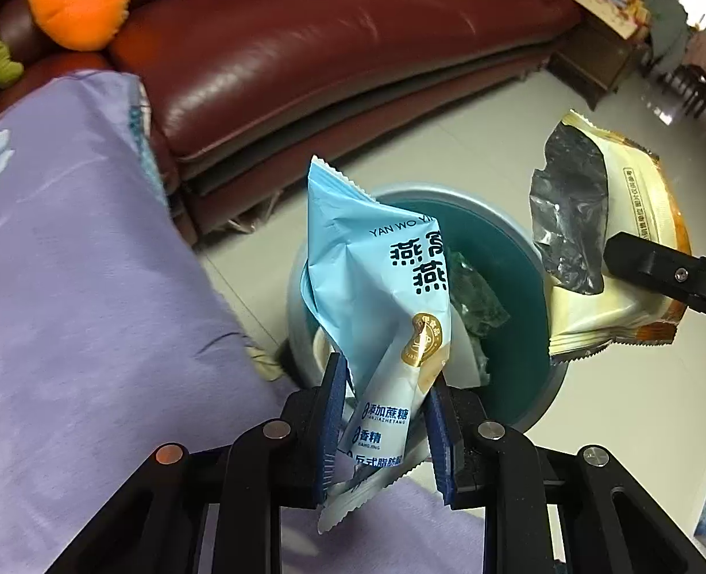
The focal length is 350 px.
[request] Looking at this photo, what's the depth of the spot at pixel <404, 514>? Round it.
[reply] 7 inches
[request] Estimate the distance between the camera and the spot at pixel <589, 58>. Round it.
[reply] 44 inches
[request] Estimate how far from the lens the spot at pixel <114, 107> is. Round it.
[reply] 12 inches
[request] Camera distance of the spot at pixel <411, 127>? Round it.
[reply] 39 inches
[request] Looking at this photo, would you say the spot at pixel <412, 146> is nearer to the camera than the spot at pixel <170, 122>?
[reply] no
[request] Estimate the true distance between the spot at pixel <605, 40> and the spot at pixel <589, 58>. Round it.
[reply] 6 inches
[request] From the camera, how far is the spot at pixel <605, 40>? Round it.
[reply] 38 inches
